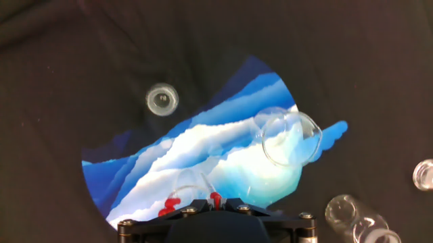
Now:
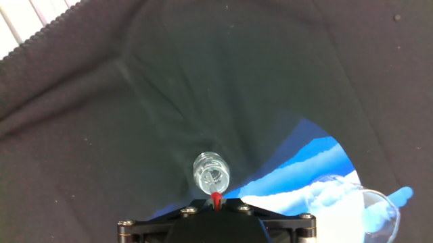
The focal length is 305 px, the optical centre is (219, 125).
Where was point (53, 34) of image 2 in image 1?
out of view
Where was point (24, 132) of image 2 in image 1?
out of view
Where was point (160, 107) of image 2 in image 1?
[116, 39]
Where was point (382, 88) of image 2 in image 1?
[324, 29]
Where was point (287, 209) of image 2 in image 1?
[234, 138]
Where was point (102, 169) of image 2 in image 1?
[64, 96]
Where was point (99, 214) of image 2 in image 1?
[63, 137]
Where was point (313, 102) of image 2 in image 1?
[260, 40]
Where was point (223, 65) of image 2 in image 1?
[176, 0]
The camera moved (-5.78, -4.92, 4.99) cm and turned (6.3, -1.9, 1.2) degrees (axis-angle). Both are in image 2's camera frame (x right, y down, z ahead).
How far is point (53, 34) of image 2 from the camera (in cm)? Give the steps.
Same point in image 1: out of view, so can't triangulate
Depth by eye ≈ 39.9 cm
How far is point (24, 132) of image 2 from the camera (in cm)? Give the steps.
Same point in image 1: out of view, so can't triangulate
Depth by eye ≈ 40.5 cm
